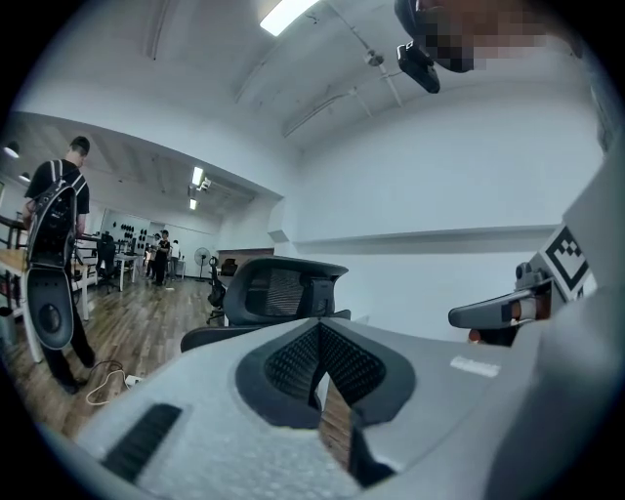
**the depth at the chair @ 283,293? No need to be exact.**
0.3 metres

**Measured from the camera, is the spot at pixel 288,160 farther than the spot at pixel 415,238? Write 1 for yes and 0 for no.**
1

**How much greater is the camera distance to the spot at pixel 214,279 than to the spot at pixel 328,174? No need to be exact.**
0.5 metres

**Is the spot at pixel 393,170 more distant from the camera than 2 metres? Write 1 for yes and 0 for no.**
0

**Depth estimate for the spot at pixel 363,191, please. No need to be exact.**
1.4 metres

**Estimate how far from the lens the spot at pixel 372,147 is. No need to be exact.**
1.4 metres

